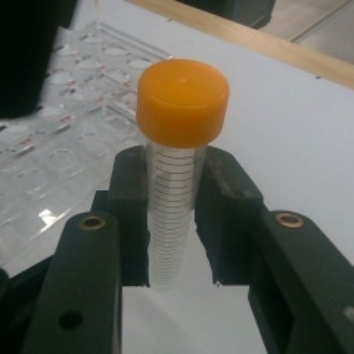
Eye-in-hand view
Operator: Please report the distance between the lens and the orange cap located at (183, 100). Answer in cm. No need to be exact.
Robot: 6 centimetres
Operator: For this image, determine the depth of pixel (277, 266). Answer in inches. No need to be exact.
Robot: 3 inches
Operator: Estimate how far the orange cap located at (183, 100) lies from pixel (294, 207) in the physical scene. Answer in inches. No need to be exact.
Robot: 8 inches
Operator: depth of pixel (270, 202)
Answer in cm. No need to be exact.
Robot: 23 centimetres
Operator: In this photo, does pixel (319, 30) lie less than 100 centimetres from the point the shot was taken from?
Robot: no
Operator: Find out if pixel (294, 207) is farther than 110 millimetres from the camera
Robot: yes
